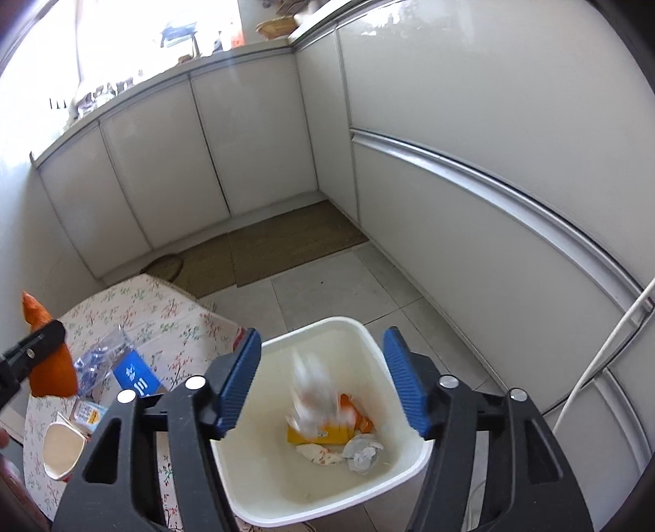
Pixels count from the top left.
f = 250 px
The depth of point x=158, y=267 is 963 mm.
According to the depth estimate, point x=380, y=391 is 300 mm from the camera.
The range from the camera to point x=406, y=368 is 85 mm.
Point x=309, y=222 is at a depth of 1021 mm.
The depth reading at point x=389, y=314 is 630 mm.
